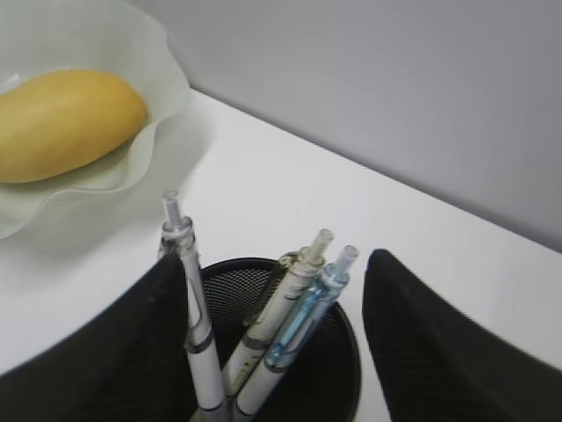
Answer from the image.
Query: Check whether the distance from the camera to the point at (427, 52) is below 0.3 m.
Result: Yes.
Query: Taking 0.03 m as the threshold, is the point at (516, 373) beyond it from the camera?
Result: Yes.
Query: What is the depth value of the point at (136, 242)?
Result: 0.283 m.
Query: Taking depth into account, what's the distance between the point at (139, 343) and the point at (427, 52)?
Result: 0.228 m.
